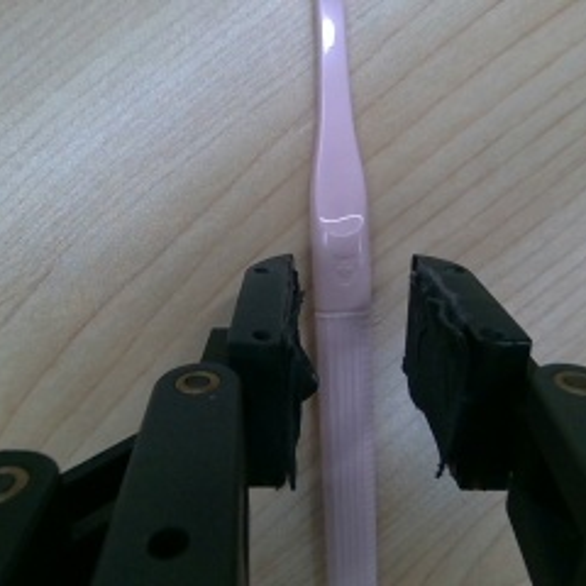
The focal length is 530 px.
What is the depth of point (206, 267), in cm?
11.8
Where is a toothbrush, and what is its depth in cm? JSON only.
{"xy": [343, 303], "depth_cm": 11.8}
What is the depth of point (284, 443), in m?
0.079
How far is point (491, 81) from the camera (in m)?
0.116
